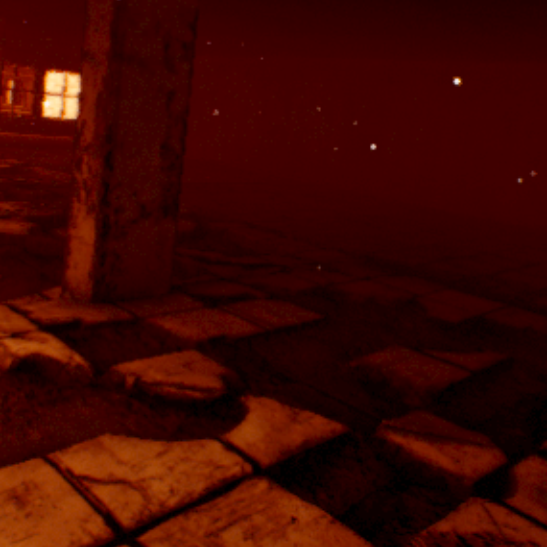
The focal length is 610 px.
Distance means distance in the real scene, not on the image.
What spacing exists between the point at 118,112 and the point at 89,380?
5.39 feet

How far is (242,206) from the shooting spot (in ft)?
28.3

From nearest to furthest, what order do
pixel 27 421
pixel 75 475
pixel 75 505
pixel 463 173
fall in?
pixel 75 505, pixel 75 475, pixel 27 421, pixel 463 173

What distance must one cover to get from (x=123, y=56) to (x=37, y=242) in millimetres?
2900

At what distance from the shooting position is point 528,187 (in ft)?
31.4

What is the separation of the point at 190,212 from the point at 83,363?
198 inches

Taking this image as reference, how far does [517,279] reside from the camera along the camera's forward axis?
5.80 m

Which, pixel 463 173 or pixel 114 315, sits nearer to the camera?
pixel 114 315

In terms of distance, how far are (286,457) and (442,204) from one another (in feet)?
29.5

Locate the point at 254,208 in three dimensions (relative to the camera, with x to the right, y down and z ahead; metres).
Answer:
(-0.25, -0.94, 8.54)

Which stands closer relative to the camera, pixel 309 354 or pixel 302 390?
pixel 302 390

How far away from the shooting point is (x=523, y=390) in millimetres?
3549

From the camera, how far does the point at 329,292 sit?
5065 millimetres

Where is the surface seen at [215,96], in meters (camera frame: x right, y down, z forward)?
(-1.42, -4.46, 15.07)

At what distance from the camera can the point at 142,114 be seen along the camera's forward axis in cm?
394

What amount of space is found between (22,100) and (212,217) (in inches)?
1270

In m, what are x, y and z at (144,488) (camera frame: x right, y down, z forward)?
(-0.42, 0.69, 2.25)

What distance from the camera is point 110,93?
148 inches

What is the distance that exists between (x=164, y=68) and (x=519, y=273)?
4066 mm

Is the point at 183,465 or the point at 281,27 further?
the point at 281,27

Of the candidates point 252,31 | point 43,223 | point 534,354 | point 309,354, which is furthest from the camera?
point 252,31

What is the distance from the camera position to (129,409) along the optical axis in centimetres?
296

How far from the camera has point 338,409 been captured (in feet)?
10.1
